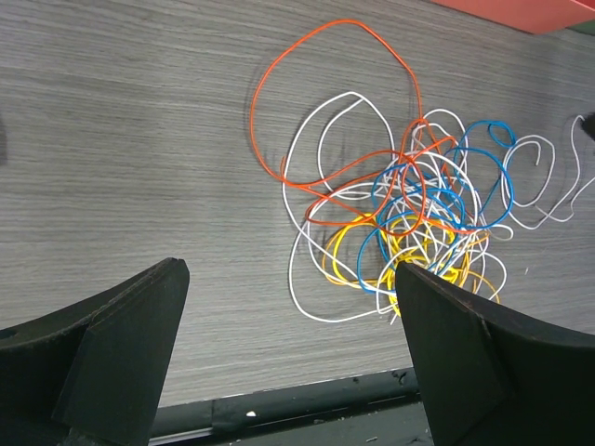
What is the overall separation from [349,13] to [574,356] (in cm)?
28.1

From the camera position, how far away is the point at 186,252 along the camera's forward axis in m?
0.259

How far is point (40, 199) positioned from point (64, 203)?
0.042 ft

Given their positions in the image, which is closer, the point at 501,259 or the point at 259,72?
the point at 259,72

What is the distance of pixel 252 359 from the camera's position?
0.295 metres

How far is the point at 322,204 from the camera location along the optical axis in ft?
0.952

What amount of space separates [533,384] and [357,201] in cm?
24.5

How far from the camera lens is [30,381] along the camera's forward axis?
6.1 cm

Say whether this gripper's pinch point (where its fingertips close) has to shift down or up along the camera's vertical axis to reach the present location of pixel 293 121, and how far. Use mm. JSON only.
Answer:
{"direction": "up", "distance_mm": 95}

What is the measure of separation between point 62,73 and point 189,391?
0.234m

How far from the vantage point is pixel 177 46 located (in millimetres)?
233

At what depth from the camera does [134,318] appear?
0.330ft

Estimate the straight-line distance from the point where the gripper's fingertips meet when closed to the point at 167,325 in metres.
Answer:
0.051

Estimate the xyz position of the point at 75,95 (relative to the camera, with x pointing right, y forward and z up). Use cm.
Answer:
(-13.4, 21.7, 7.8)

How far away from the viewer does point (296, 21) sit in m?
0.258

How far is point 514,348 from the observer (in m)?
0.070

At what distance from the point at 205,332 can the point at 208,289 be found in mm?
34

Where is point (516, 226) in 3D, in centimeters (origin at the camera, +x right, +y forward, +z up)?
(23.0, 38.3, -0.1)

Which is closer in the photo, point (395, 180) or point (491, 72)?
point (395, 180)

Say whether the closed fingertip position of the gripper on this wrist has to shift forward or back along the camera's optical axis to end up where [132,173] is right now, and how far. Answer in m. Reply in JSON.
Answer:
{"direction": "forward", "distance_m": 0.088}

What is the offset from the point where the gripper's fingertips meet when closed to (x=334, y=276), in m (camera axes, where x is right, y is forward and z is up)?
(0.034, 0.160, -0.025)

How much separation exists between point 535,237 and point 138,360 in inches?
16.76

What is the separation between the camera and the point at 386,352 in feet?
1.138

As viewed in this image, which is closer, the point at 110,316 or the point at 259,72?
the point at 110,316

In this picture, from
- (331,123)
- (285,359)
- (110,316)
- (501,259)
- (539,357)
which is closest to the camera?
(539,357)

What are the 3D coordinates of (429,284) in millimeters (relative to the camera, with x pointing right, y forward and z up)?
(41, 114, -19)

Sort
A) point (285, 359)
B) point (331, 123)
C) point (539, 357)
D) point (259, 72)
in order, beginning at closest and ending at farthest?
point (539, 357) < point (259, 72) < point (331, 123) < point (285, 359)
